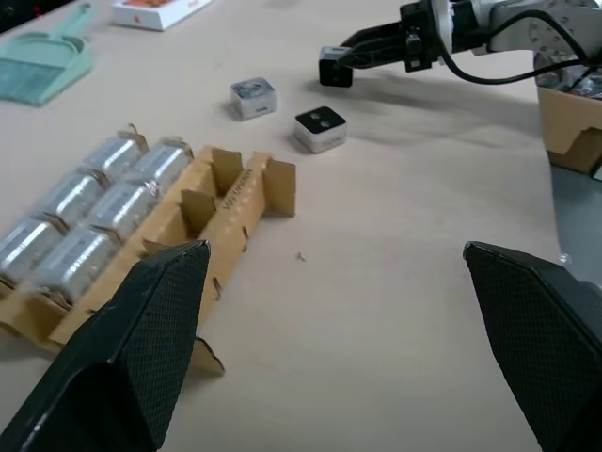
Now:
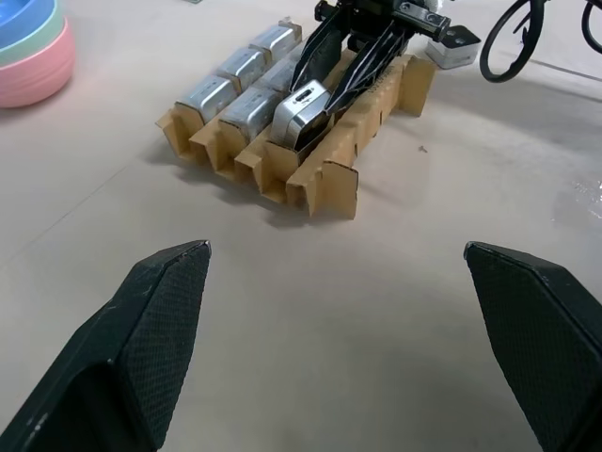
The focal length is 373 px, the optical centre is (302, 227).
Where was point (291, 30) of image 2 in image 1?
[131, 142]
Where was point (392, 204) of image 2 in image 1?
[271, 346]
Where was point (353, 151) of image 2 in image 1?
[212, 288]
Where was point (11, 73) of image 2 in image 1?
out of view
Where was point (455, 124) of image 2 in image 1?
[333, 219]
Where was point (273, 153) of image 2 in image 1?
hidden
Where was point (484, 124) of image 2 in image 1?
[364, 213]
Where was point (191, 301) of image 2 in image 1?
on the gripper
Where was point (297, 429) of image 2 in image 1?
out of view
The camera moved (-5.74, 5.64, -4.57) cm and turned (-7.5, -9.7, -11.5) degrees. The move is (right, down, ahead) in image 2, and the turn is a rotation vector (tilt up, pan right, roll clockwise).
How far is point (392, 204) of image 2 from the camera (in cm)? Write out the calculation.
Same point in image 1: (271, 346)
Lens distortion: small
Without the rotation = (271, 346) rotated by (7.5, 9.7, 11.5) degrees = (316, 292)
Shift in y = 292 - 204 = 88 px
Pixels from centre = 292 - 227 = 65 px
Depth = (focal length * move down - pixels from centre * move ahead) / shift = (373 * 5.64 - 65 * (-4.57)) / 88 = (2103.72 - (-297.05)) / 88 = 2400.77 / 88 = 27.3 cm
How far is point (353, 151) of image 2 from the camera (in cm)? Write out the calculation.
Same point in image 1: (212, 288)
Lens distortion: small
Without the rotation = (212, 288) rotated by (7.5, 9.7, 11.5) degrees = (272, 226)
Shift in x = 272 - 353 = -81 px
Pixels from centre = 272 - 302 = -30 px
Depth = (focal length * move right - pixels from centre * move ahead) / shift = (373 * (-5.74) - (-30) * (-4.57)) / (-81) = (-2141.02 - 137.1) / (-81) = -2278.12 / (-81) = 28.1 cm
